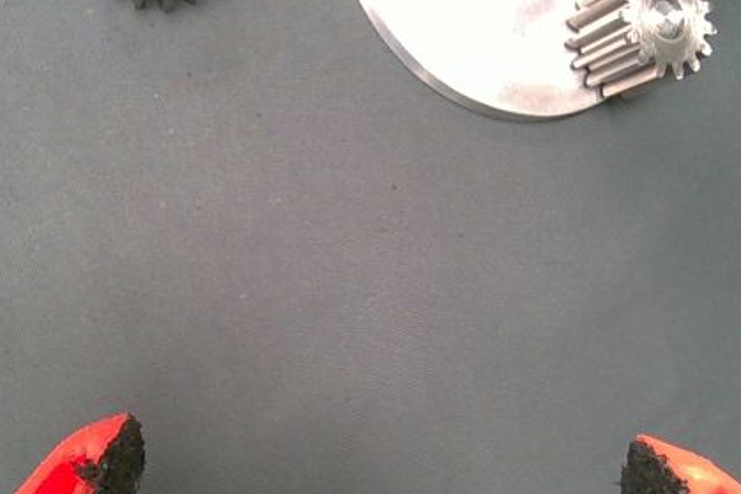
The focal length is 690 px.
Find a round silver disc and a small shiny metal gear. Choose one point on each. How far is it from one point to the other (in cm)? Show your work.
Round silver disc: pixel (483, 41), depth ≈ 23.6 cm
Small shiny metal gear: pixel (641, 23), depth ≈ 22.4 cm
Difference across the image ≈ 4.9 cm
Depth difference = 23.6 - 22.4 = 1.2 cm
Total distance = √(difference across the image² + depth difference²) = √(4.9² + 1.2²) = 5.0 cm
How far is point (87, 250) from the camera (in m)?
0.20
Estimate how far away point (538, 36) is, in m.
0.24
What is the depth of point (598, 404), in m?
0.25
